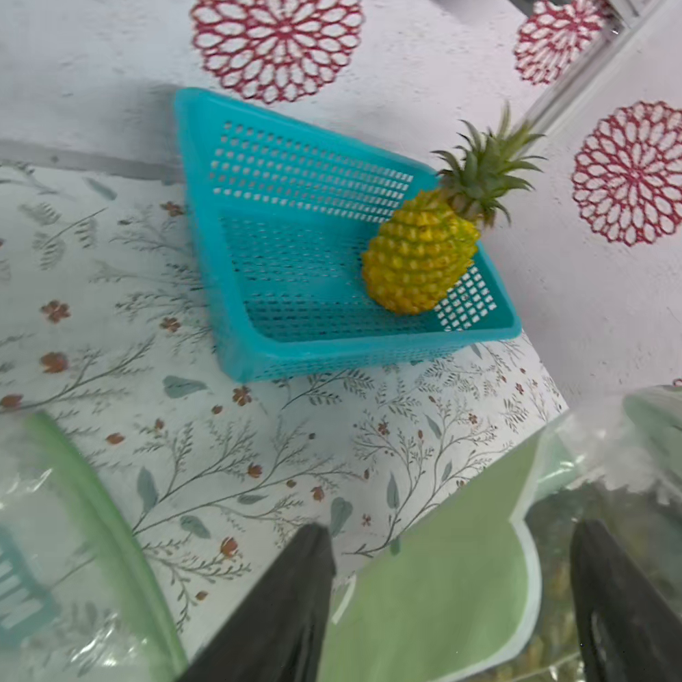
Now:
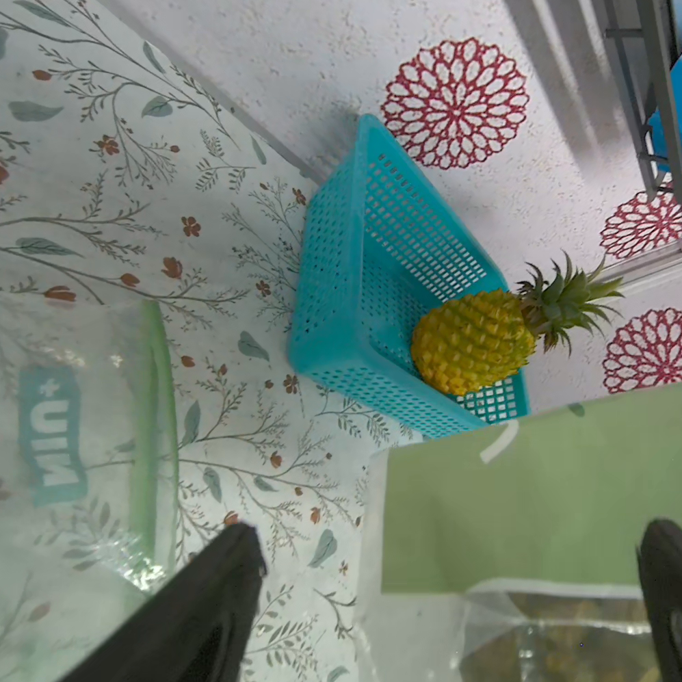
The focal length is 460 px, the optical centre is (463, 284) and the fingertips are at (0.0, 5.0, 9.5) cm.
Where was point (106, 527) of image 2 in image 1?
[98, 622]
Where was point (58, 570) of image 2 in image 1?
[66, 680]
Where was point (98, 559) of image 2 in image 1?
[95, 656]
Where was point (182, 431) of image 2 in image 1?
[138, 504]
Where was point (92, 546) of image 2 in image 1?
[89, 646]
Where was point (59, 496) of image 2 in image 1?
[31, 627]
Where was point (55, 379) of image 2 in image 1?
out of view
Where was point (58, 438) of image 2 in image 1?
[6, 580]
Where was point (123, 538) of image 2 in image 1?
[118, 622]
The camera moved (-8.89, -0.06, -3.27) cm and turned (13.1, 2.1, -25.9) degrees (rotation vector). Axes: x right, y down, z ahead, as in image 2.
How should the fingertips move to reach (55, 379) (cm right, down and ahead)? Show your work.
Match in image 1: out of view, so can't triangulate
Estimated depth: about 24.5 cm
Right of the camera: about -21.7 cm
Down from the camera: about 4.7 cm
Offset = (right, down, depth) - fingertips = (-21.7, 4.7, 24.5) - (0.0, 5.0, 9.5) = (-21.7, -0.3, 15.0) cm
Between the fingers? no
